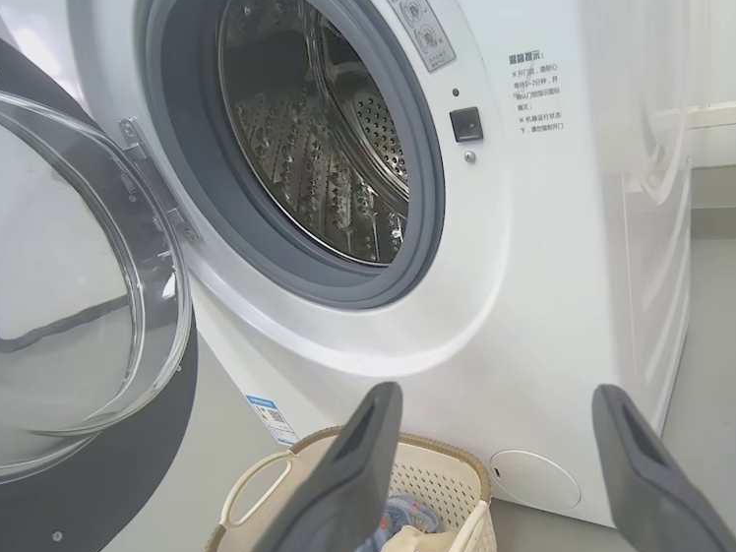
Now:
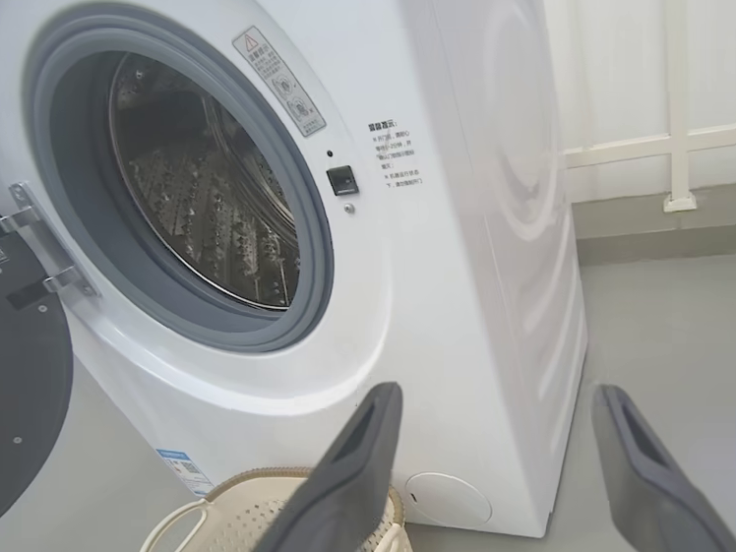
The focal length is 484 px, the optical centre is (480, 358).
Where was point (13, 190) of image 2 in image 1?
[122, 125]
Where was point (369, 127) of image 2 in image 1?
[509, 59]
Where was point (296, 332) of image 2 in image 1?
[396, 289]
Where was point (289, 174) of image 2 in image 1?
[407, 115]
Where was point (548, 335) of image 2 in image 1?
[660, 313]
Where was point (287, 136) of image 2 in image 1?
[410, 71]
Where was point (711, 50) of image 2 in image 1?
out of view
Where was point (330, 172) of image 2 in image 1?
[453, 114]
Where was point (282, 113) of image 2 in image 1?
[407, 44]
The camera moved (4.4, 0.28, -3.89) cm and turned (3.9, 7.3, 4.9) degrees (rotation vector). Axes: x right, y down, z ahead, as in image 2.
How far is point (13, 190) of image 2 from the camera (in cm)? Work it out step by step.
Same point in image 1: (122, 125)
Lens distortion: too large to triangulate
Estimated depth ≈ 50.8 cm
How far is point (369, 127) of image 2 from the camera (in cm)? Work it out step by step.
Same point in image 1: (509, 59)
Lens distortion: small
Without the rotation = (509, 59) rotated by (-3.9, -7.3, -4.9) degrees = (424, 103)
Shift in x = 424 - 369 = 55 px
Pixels from centre = 424 - 480 = -56 px
Depth = (focal length · move right - pixels from centre · move ahead) / shift = (484 · 4.4 - (-56) · (-3.89)) / 55 = (2129.6 - 217.84) / 55 = 1911.76 / 55 = 34.8 cm
